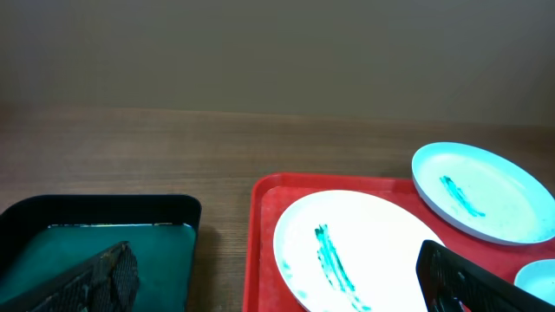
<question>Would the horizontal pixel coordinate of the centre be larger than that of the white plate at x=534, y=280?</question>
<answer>no</answer>
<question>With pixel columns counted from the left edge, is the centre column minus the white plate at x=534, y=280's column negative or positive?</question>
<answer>negative</answer>
